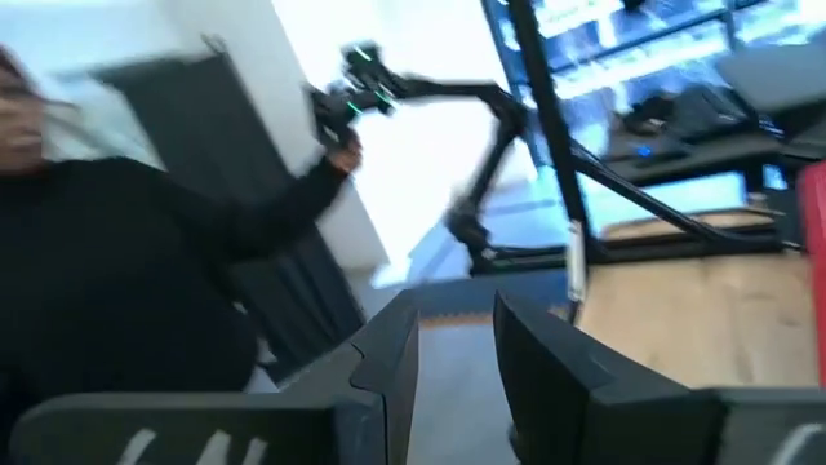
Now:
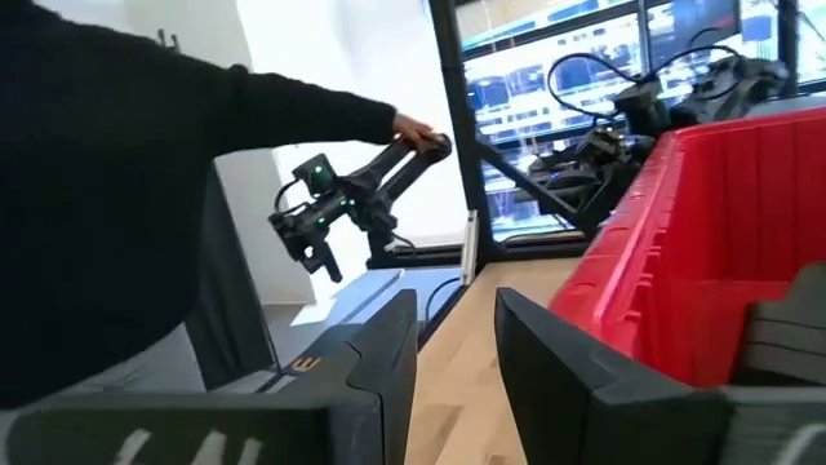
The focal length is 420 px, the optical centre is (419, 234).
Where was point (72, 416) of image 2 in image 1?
on the gripper
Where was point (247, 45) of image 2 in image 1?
[281, 22]
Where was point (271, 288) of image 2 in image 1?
[347, 254]
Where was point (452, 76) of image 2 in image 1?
[544, 98]
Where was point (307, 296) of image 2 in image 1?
[382, 257]
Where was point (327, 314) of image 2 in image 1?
[406, 274]
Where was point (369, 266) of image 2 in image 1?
[471, 274]
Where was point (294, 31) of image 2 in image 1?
out of view
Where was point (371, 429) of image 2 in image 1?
on the gripper
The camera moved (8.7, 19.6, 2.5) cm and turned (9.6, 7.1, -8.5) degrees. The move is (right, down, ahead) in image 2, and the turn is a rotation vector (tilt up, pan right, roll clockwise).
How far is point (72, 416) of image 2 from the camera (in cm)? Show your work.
Same point in image 1: it moves with the camera, so can't triangulate
Estimated depth ≈ 3.5 cm
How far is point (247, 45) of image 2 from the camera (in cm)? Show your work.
Same point in image 1: (281, 22)
Lens distortion: small
With the camera's turn undone = (281, 22) rotated by (-9.6, -7.1, 8.5) degrees = (261, 76)
Disparity in y = 76 − 45 = 31 px
Pixels from centre = 76 − 234 = -158 px
Depth = (focal length × move down − pixels from centre × move ahead) ÷ disparity = (420 × 19.6 − (-158) × 2.5) ÷ 31 = (8232 − (-395)) ÷ 31 = 8627 ÷ 31 = 278.3 cm
